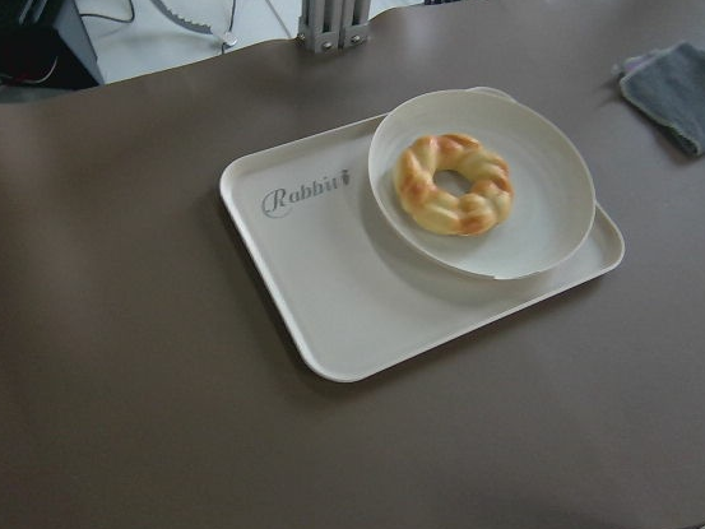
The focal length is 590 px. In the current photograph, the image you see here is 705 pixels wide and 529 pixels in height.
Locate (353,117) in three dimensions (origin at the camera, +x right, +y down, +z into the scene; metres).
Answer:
(0.001, -0.139, 0.567)

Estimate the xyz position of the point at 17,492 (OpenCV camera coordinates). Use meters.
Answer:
(-0.220, 0.150, 0.378)

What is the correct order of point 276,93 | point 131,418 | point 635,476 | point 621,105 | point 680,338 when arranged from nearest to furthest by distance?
point 131,418
point 635,476
point 680,338
point 276,93
point 621,105

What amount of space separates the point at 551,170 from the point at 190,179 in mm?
323

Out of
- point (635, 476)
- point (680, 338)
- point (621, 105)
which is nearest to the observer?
point (635, 476)

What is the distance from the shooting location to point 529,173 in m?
0.55

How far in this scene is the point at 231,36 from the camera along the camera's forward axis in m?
0.74

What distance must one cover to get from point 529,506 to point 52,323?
14.63 inches

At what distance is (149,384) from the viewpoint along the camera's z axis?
0.42 metres

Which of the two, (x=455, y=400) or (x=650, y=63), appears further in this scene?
(x=650, y=63)

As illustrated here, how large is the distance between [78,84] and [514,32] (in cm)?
48.4

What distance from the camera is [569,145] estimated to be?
1.793ft

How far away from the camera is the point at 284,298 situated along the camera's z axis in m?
0.47

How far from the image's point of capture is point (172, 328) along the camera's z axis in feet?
1.46

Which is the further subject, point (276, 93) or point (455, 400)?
point (276, 93)

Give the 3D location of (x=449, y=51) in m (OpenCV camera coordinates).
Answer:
(0.100, -0.221, 0.627)

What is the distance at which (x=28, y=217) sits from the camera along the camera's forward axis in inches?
18.65

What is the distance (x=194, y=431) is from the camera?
16.19 inches

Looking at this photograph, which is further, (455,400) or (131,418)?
(455,400)

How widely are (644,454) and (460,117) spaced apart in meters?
0.33

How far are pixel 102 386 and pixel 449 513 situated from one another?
10.26 inches

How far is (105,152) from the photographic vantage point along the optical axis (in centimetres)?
51.3

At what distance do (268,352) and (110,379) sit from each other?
11.5 cm
